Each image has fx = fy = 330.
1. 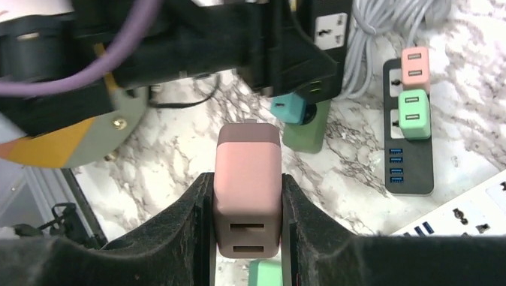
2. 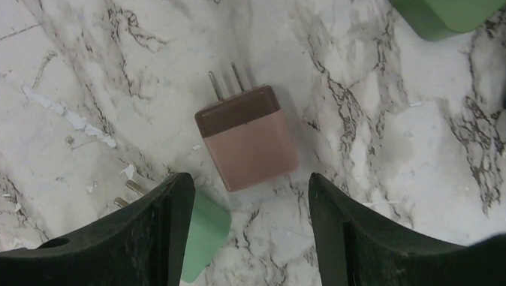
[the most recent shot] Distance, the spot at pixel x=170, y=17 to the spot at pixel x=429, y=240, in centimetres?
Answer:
About 15.9 cm
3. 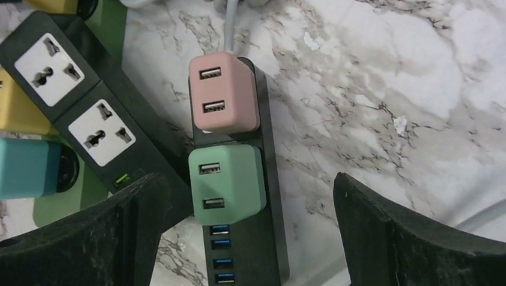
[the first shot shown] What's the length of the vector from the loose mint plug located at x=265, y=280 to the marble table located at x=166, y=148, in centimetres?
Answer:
About 27.5 cm
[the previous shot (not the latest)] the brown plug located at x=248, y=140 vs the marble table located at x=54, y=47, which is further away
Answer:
The marble table
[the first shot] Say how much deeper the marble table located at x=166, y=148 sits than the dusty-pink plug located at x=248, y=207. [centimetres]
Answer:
About 43.6 cm
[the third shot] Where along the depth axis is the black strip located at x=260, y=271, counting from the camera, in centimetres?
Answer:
About 20.6 cm
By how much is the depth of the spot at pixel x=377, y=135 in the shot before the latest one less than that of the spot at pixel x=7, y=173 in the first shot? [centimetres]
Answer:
54.4 cm
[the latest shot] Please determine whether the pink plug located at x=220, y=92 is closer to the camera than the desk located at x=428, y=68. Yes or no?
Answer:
Yes
